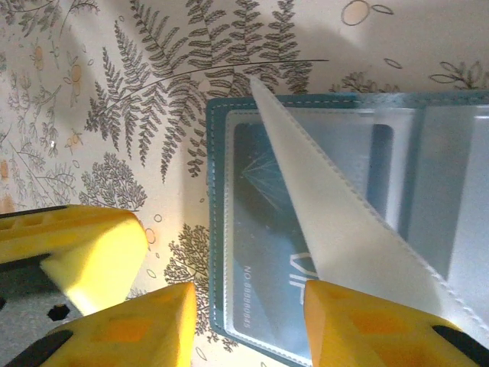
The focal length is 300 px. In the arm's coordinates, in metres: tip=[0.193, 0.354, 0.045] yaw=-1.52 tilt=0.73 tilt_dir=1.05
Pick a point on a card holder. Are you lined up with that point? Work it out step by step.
Card holder: at (221, 222)
Going straight down, the gripper lands at: (284, 275)
Gap right in the picture ≈ -0.027 m
Gap up in the picture ≈ 0.017 m
Picture right, in the arm's axes = (cos(yaw), sin(yaw)) = (cos(-1.52), sin(-1.52)) = (0.051, -0.999)
Picture up, in the arm's axes = (-sin(yaw), cos(yaw)) = (0.999, 0.051)
Move = gap right * picture right + gap up * picture up = -0.027 * (0.051, -0.999) + 0.017 * (0.999, 0.051) = (0.016, 0.028) m
Goal = tip + move = (0.193, 0.354) + (0.016, 0.028) = (0.209, 0.382) m
Length of the move = sqrt(0.016^2 + 0.028^2) = 0.032 m
Lined up (within 0.02 m)? 0.032 >= 0.02, so no
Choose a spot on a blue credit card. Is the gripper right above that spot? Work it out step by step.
Blue credit card: at (283, 229)
Going straight down, the gripper lands at: (284, 275)
Gap right in the picture ≈ 0.000 m
Gap up in the picture ≈ 0.018 m
Picture right, in the arm's axes = (cos(yaw), sin(yaw)) = (cos(-1.52), sin(-1.52)) = (0.051, -0.999)
Picture up, in the arm's axes = (-sin(yaw), cos(yaw)) = (0.999, 0.051)
Move = gap right * picture right + gap up * picture up = 0.000 * (0.051, -0.999) + 0.018 * (0.999, 0.051) = (0.018, 0.001) m
Goal = tip + move = (0.193, 0.354) + (0.018, 0.001) = (0.211, 0.355) m
Length of the move = sqrt(0.018^2 + 0.001^2) = 0.018 m
Lined up (within 0.02 m)? 0.018 < 0.02, so yes
